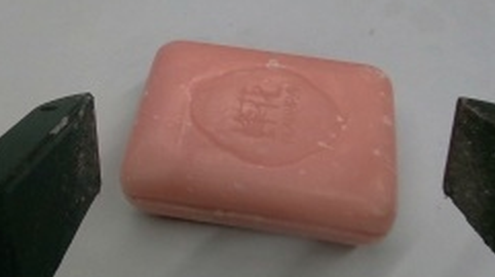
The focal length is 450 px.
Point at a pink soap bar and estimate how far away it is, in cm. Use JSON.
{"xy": [261, 150], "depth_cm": 12.3}
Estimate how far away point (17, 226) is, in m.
0.067
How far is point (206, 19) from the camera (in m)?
0.185
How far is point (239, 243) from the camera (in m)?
0.136
